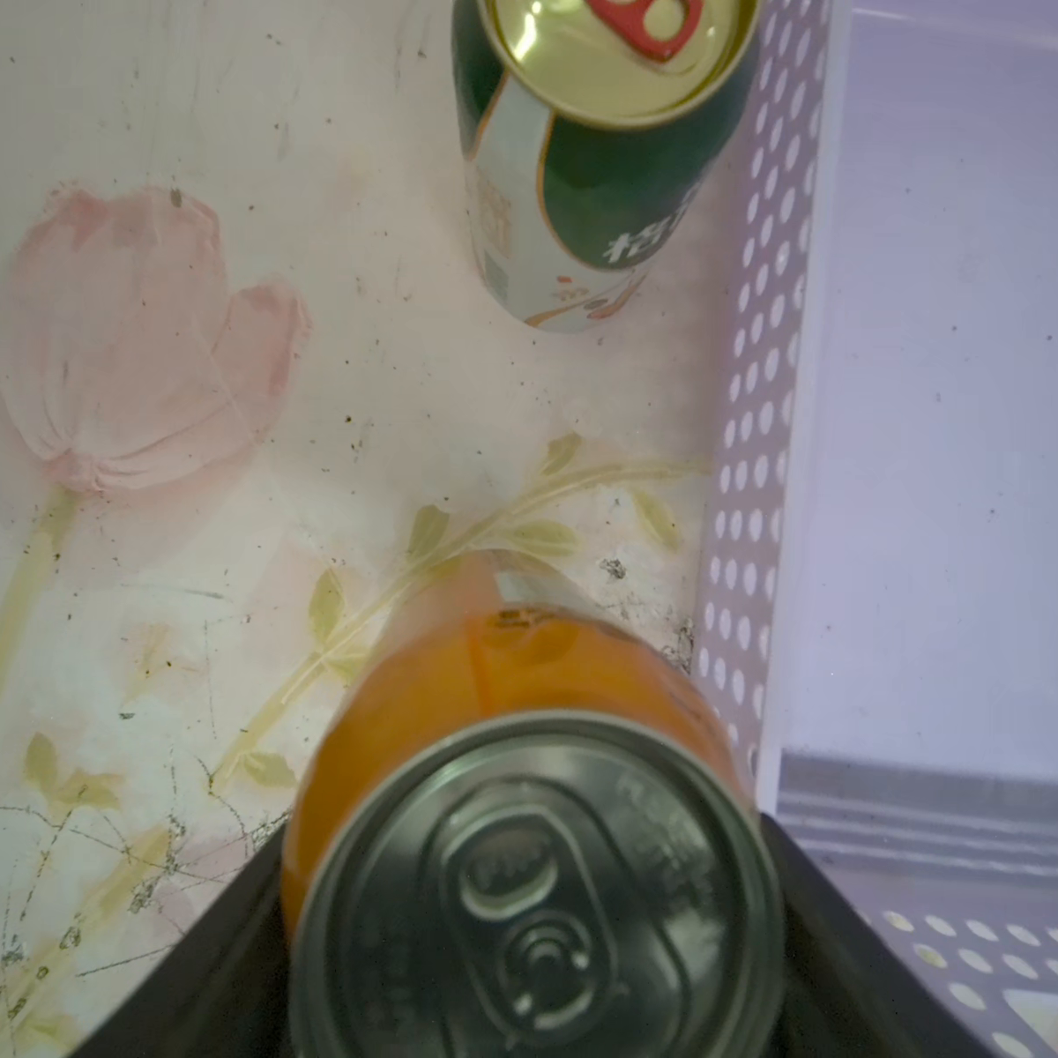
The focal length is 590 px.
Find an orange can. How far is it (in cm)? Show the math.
Pixel: (531, 894)
Edge pixels: (294, 804), (752, 804)
Span in pixels = 752 − 294 = 458 px
True span ≈ 5.3 cm
Depth = focal length × true span / span in pixels = 590 × 5.3 / 458 = 6.8 cm
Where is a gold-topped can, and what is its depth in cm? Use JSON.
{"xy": [601, 90], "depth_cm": 11.2}
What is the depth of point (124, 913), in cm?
21.5
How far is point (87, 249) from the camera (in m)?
0.22
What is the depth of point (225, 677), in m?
0.22
